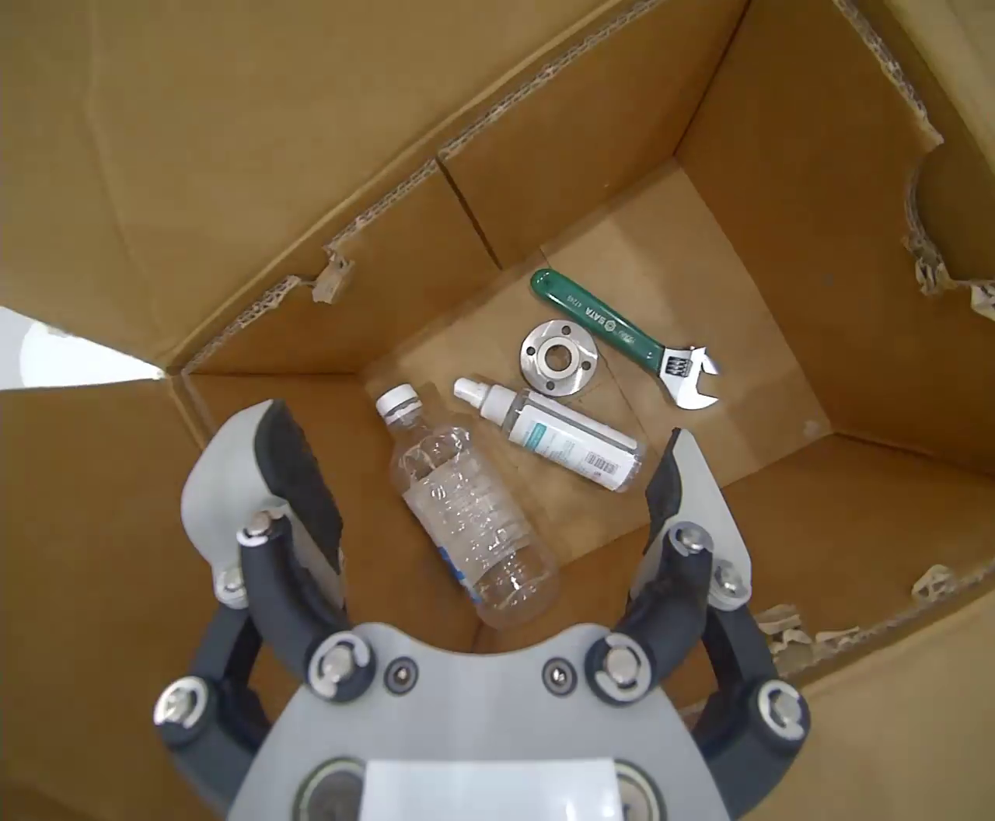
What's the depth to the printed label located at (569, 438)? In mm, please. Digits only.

250

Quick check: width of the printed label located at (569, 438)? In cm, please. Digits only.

3.5

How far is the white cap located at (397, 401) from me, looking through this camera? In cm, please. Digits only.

26.8

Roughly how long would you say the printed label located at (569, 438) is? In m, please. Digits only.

0.083

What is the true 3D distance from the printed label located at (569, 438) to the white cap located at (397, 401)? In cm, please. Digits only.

12.3

